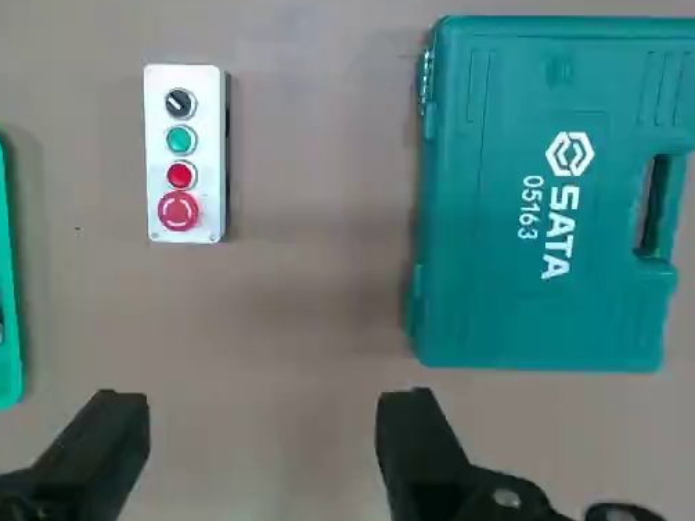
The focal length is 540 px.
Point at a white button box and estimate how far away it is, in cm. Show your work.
Pixel: (184, 157)
Edge pixels: (186, 65), (186, 243)
Span in pixels = 243 - 65 = 178 px
Actual span ≈ 16.7 cm
Depth = focal length · actual span / span in pixels = 540 · 16.7 / 178 = 50.7 cm
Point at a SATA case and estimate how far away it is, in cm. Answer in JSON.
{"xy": [560, 191], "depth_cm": 50.2}
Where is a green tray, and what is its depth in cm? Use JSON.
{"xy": [4, 293], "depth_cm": 59.3}
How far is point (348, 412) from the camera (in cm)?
64.2
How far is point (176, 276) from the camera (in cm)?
61.0
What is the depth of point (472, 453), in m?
0.650
